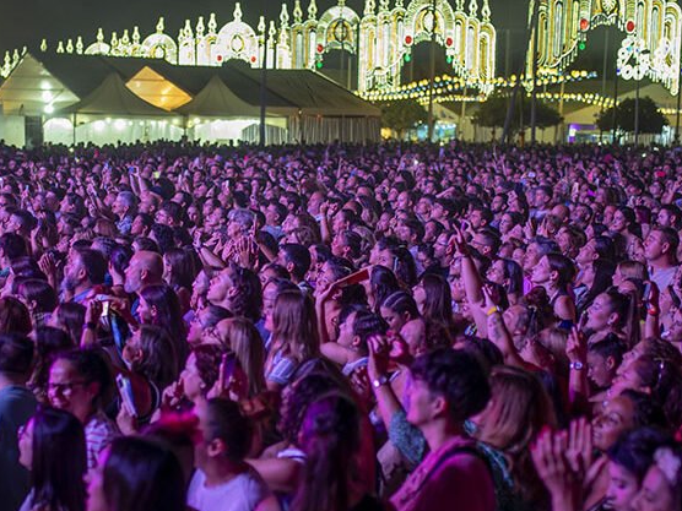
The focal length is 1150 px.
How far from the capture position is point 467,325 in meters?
7.46

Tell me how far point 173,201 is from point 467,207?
11.7ft

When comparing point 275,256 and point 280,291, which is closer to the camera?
point 280,291

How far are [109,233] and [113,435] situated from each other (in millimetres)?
6812

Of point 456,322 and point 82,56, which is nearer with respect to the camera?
point 456,322

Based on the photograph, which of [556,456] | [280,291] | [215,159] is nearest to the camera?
[556,456]

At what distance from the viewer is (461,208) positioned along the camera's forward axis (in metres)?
14.3

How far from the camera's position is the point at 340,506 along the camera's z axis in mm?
3156

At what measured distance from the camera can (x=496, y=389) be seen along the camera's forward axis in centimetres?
406

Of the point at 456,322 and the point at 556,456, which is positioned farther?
the point at 456,322

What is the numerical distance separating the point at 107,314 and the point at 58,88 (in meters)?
39.9

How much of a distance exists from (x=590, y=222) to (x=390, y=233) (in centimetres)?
261

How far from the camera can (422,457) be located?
415 cm

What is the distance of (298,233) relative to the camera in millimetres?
10943

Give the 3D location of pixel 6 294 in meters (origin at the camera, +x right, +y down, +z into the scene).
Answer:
(-2.06, 0.24, 6.94)

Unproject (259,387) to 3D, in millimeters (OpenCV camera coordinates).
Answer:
(-344, 559, 4815)

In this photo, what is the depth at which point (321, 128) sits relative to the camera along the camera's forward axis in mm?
51928

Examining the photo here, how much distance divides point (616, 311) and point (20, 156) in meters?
21.2

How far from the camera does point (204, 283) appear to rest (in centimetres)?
775

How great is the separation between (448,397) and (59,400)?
1.49 metres

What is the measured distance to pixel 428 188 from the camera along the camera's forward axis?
1757cm

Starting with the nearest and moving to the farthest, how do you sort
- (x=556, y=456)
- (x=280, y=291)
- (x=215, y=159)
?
(x=556, y=456), (x=280, y=291), (x=215, y=159)

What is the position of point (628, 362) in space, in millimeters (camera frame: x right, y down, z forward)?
(1200, 447, 4873)
